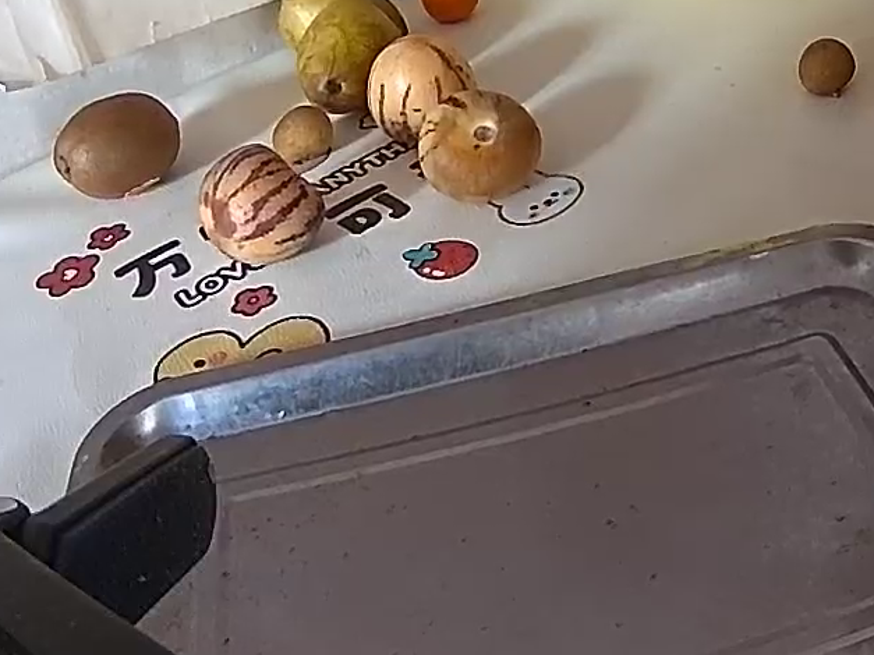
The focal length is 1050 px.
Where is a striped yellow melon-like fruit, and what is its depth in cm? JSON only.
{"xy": [257, 206], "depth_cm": 40.3}
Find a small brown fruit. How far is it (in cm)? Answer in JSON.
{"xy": [117, 149], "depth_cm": 47.2}
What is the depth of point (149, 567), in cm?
10.6
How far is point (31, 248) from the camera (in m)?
0.463
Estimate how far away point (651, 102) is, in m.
0.500
